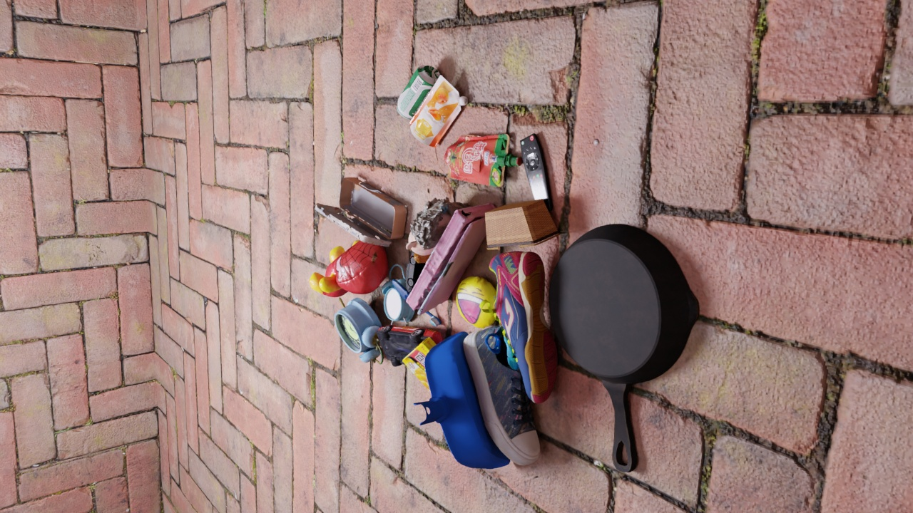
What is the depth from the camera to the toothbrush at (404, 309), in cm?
127.0
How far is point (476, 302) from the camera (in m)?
1.119
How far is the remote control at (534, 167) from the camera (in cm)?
102.1
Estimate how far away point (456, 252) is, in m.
1.118
